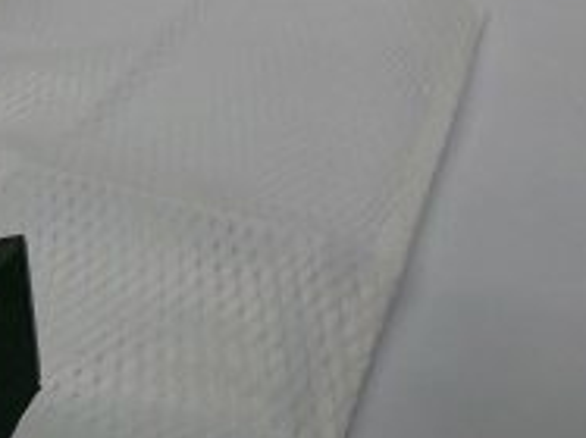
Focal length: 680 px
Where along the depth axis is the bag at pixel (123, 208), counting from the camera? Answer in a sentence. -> The depth of the bag at pixel (123, 208) is 24.5 centimetres.
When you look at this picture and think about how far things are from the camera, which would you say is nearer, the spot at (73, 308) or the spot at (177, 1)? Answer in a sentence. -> In the depth comparison of the spot at (73, 308) and the spot at (177, 1), the closer one is the spot at (73, 308).
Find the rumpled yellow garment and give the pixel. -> No rumpled yellow garment in view, so I can't say.
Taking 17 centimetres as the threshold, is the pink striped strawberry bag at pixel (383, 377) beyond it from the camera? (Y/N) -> I can't tell, because I don't see any pink striped strawberry bag.
